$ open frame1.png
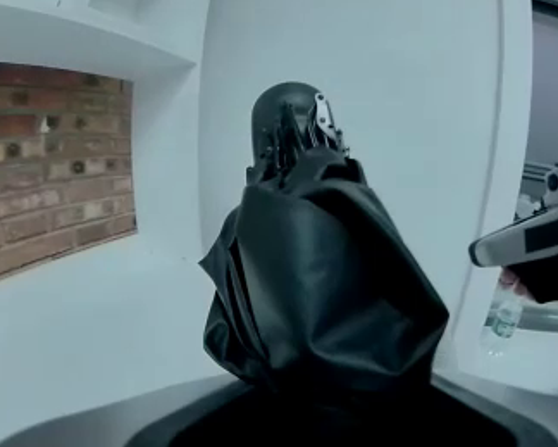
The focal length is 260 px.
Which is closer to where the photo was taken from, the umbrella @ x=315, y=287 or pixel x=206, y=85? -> the umbrella @ x=315, y=287
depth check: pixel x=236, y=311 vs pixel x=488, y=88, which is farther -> pixel x=488, y=88
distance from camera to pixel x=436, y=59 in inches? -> 24.3 inches
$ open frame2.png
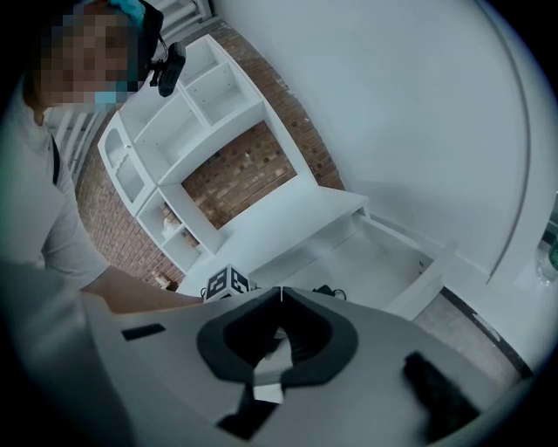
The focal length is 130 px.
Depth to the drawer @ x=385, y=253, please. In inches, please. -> 11.5 inches
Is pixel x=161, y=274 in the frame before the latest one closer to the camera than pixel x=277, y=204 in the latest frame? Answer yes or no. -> yes
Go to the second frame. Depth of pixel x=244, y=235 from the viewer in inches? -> 27.5 inches
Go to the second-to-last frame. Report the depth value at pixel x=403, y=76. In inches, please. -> 26.4 inches
